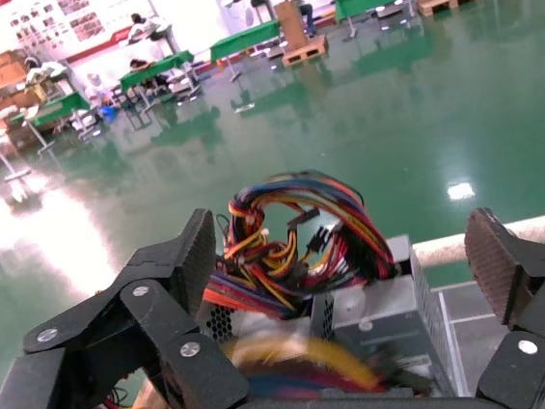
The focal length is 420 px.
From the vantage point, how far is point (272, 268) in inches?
12.33

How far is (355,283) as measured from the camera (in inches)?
12.20

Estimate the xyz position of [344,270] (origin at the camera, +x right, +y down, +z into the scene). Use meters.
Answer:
(0.054, 0.049, 0.308)

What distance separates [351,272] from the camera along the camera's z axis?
0.308 meters

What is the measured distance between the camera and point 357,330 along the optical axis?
284mm

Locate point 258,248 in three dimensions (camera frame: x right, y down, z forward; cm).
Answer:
(-0.9, 3.1, 30.1)

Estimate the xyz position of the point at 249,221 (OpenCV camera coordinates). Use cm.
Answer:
(-1.5, 1.1, 29.0)

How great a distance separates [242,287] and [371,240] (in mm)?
103

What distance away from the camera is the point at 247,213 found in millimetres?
285

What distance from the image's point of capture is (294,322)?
32.0 cm

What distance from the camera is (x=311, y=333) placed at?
30.1cm

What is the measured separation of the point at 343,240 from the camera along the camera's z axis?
305 mm

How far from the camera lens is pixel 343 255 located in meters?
0.306
